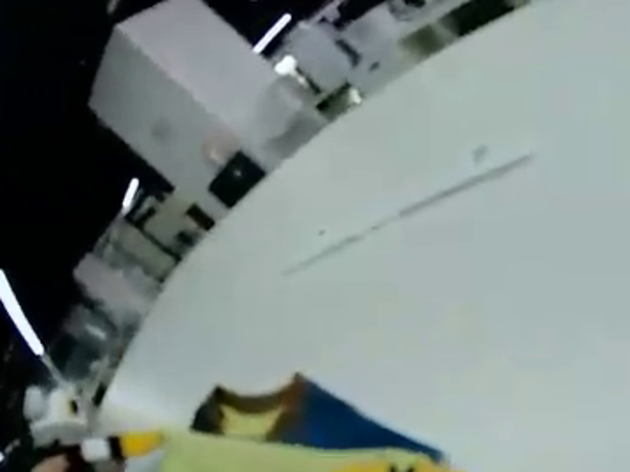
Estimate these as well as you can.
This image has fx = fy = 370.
<question>Give me the range from the camera to point (327, 416). Measure in millimetres. No need to be exact. Just the number.</question>
<answer>196</answer>
<question>Estimate the distance between the camera and point (574, 76). Measure in millimetres. No need to be exact. Just the number.</question>
<answer>261</answer>
<question>What distance separates point (343, 185) from the camera (millimetres)? No need to be exact. Just the number.</question>
<answer>511</answer>
<question>What's the camera depth reading for point (181, 79) (millimetres)? No need to be exact. Just the number.</question>
<answer>2584</answer>
<question>closest to cam between point (457, 292) and point (121, 406)?</question>
<answer>point (457, 292)</answer>
<question>distance from camera to point (553, 321) (millimetres)? No need to be exact. Just the number.</question>
<answer>133</answer>
<question>What distance separates point (343, 185) from point (574, 76) (millimetres)? No need to be exact. Just the number.</question>
<answer>328</answer>
